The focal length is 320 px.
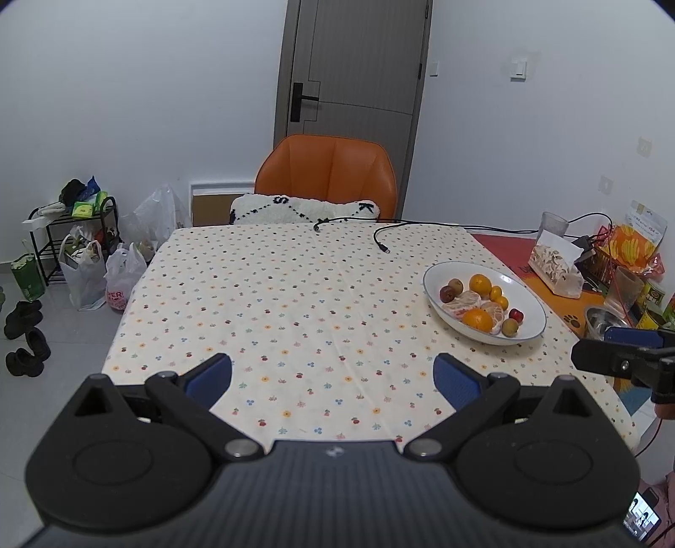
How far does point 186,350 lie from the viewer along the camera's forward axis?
1.082 feet

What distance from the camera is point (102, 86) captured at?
1156 millimetres

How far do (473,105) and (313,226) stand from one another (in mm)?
1189

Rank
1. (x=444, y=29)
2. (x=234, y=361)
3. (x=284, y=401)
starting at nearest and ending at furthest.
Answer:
1. (x=284, y=401)
2. (x=234, y=361)
3. (x=444, y=29)

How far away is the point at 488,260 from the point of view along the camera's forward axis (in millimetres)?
634

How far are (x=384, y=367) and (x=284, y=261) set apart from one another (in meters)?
0.27

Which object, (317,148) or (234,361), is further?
(317,148)

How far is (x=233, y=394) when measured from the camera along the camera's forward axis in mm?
291

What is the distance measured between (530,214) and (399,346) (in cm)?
101.1

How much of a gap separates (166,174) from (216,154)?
1.060 feet

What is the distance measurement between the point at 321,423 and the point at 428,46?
6.897 ft

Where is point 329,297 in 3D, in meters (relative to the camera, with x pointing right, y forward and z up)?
(-0.007, 0.457, -0.023)

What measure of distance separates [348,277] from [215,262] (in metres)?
0.23

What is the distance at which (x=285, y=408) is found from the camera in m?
0.29

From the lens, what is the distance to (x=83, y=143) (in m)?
1.28

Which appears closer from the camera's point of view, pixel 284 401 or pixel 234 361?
pixel 284 401

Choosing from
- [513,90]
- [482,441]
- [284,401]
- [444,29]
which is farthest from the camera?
[444,29]

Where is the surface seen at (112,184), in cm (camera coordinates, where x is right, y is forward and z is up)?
(-135.2, 148.9, 58.9)

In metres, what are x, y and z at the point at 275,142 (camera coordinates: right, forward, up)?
(-0.338, 1.655, 0.800)

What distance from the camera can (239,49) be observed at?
131.2 centimetres

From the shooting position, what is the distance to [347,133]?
67.93 inches

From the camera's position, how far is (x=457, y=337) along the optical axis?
1.326ft

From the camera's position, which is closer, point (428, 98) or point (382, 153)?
point (382, 153)
